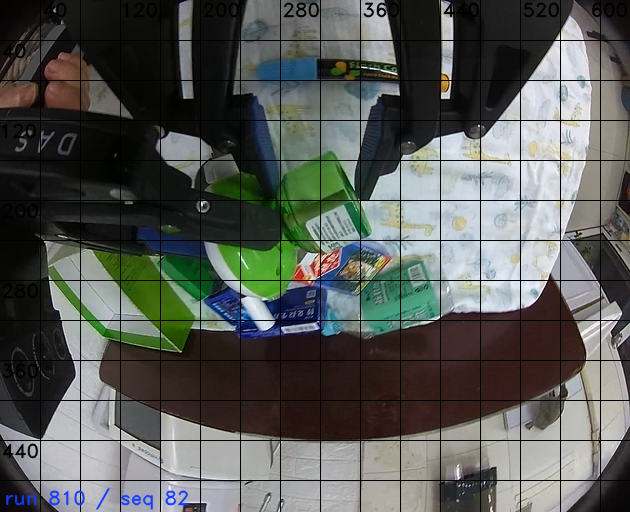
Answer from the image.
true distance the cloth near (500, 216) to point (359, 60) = 207 millimetres
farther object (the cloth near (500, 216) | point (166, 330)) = point (166, 330)
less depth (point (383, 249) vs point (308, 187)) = point (308, 187)
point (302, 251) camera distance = 200 millimetres
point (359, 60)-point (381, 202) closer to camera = point (359, 60)
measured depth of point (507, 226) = 207 millimetres
